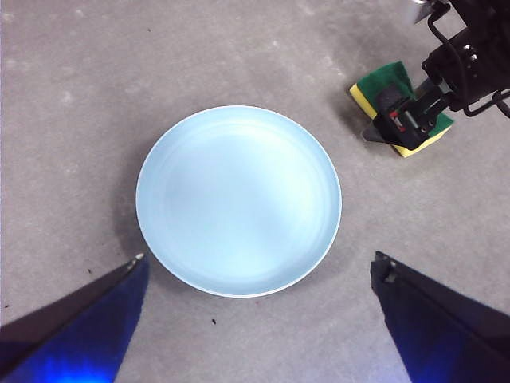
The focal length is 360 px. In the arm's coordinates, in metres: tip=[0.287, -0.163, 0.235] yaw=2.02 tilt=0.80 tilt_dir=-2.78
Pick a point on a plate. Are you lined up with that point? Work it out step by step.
Plate: at (240, 195)
Where the gripper would land if lowered vertically: (242, 325)
Gap right in the image: about -0.004 m
Gap up in the image: about 0.125 m
Image right, in the arm's axes = (cos(yaw), sin(yaw)) = (cos(2.02), sin(2.02)) = (-0.434, 0.901)
Image up, in the arm's axes = (-sin(yaw), cos(yaw)) = (-0.901, -0.434)
Move = gap right * image right + gap up * image up = -0.004 * (-0.434, 0.901) + 0.125 * (-0.901, -0.434) = (-0.111, -0.058) m
Target = tip + move = (0.287, -0.163) + (-0.111, -0.058) = (0.176, -0.221) m
Length of the move = sqrt((-0.111)^2 + (-0.058)^2) = 0.125 m
Lined up (within 0.02 m)? 0.125 >= 0.02, so no
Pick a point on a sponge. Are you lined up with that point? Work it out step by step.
Sponge: at (365, 91)
Where the gripper would land if lowered vertically: (242, 325)
Gap right in the image: about 0.137 m
Gap up in the image: about 0.249 m
Image right, in the arm's axes = (cos(yaw), sin(yaw)) = (cos(2.02), sin(2.02)) = (-0.434, 0.901)
Image up, in the arm's axes = (-sin(yaw), cos(yaw)) = (-0.901, -0.434)
Move = gap right * image right + gap up * image up = 0.137 * (-0.434, 0.901) + 0.249 * (-0.901, -0.434) = (-0.284, 0.015) m
Target = tip + move = (0.287, -0.163) + (-0.284, 0.015) = (0.003, -0.148) m
Length of the move = sqrt((-0.284)^2 + 0.015^2) = 0.284 m
Lined up (within 0.02 m)? 0.284 >= 0.02, so no
